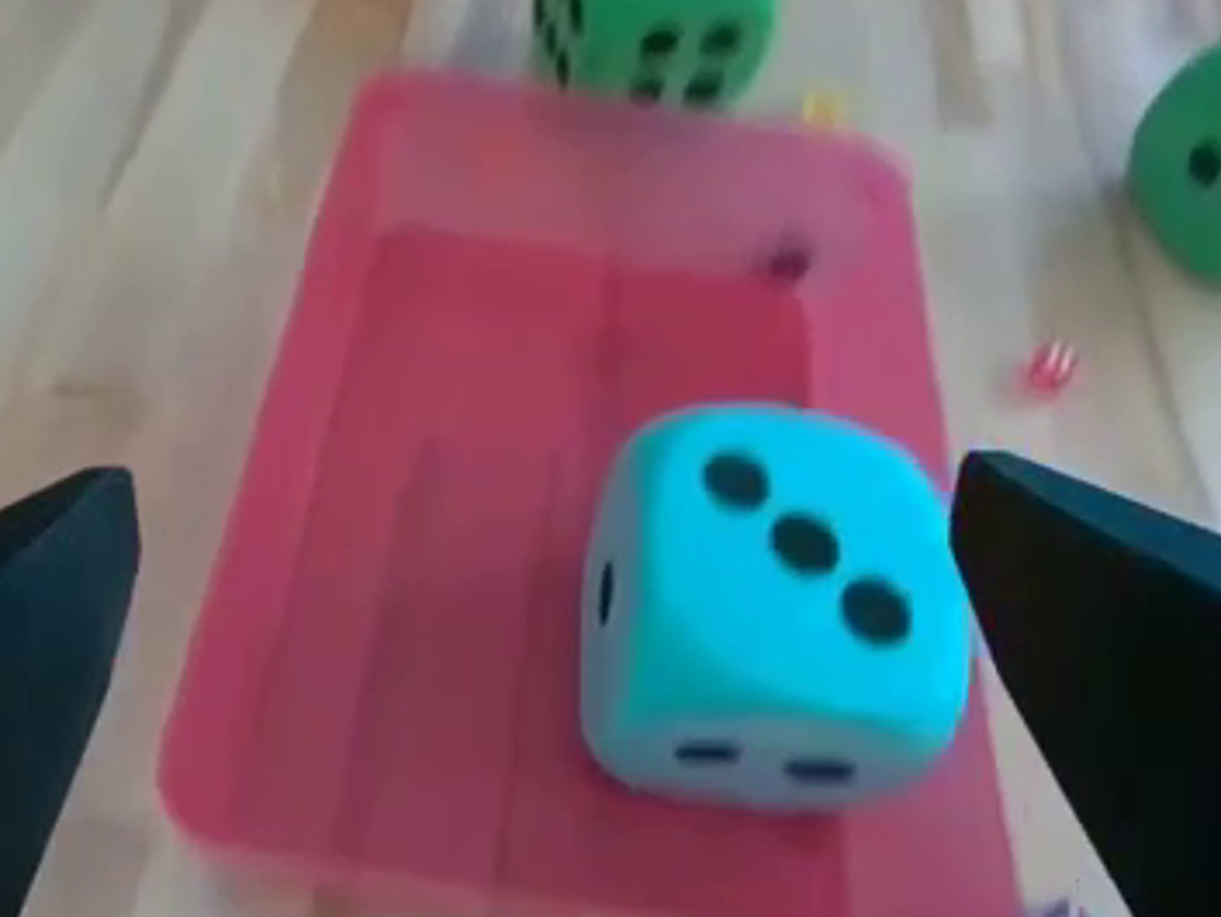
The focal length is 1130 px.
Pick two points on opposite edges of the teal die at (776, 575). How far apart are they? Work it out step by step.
True span ≈ 10.1 cm
Opposite edges: (776, 406), (776, 807)
Apparent span = 807 − 406 = 401 px
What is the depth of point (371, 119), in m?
0.387
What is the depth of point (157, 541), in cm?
33.7
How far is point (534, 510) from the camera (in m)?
0.357
